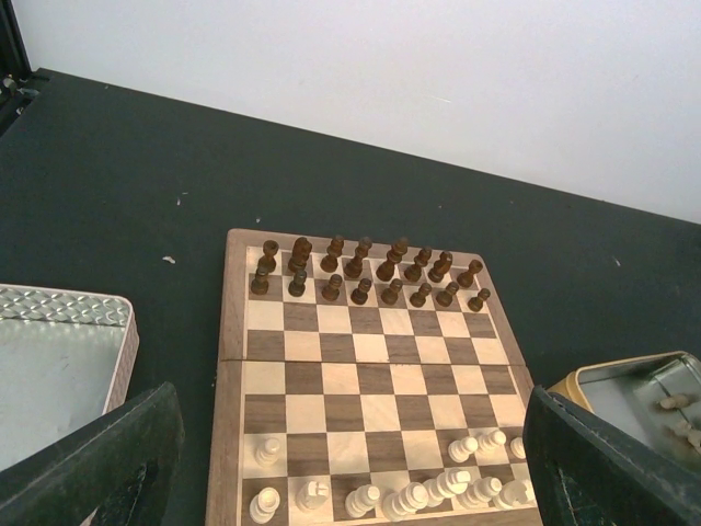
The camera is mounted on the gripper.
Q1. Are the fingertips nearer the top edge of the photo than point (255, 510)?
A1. Yes.

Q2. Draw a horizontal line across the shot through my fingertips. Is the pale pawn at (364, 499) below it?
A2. Yes.

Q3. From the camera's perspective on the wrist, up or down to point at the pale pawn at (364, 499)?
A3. Shift down, then it points at the pale pawn at (364, 499).

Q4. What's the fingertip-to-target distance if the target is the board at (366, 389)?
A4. 10.6in from the fingertips.

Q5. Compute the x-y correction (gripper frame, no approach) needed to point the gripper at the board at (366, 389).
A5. The in-plane displacement from the gripper axis to the board at (366, 389) amounts to 0.3in right and 6.8in down.

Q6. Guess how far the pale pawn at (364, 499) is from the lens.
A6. Approximately 10.9in.

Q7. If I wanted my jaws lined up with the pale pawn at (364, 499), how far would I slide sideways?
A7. I'd say 0.2in right.

